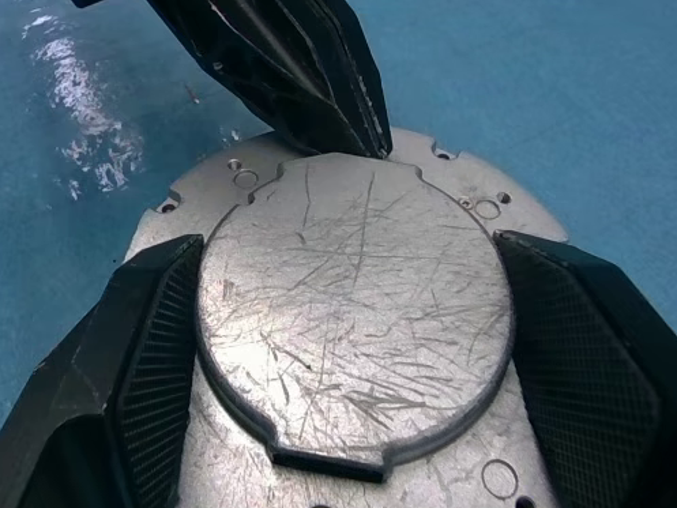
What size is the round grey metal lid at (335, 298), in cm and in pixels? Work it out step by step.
Actual span: about 5.3 cm
Edges: (243, 206), (465, 427)
Apparent span = sqrt((465 - 243)^2 + (427 - 206)^2) = 313 px
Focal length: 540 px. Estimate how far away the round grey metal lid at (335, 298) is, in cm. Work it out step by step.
Depth = focal length * actual span / apparent span = 540 * 5.3 / 313 = 9.1 cm
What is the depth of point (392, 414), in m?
0.077
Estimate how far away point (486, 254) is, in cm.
9.5
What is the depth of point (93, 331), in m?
0.071
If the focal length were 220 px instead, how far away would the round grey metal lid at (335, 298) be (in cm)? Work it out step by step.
Depth = focal length * actual span / apparent span = 220 * 5.3 / 313 = 3.7 cm
